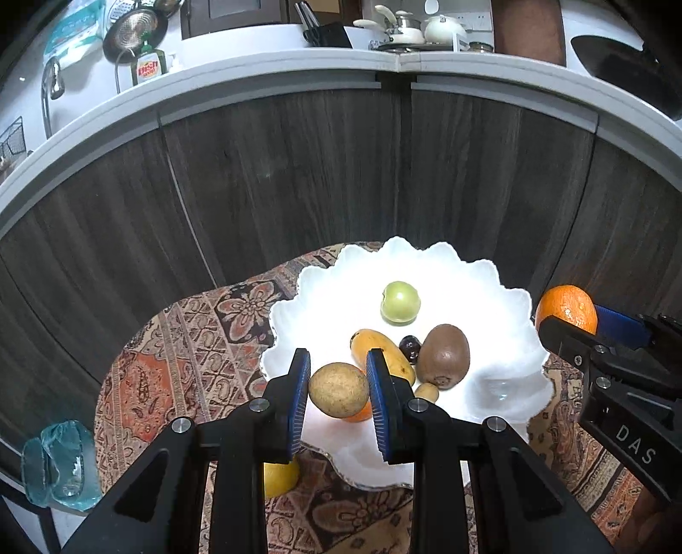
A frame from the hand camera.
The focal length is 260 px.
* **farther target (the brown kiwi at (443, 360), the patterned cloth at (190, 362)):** patterned cloth
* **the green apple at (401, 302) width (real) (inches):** 2
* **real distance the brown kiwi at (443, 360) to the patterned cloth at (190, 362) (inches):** 11
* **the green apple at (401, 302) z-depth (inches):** 11
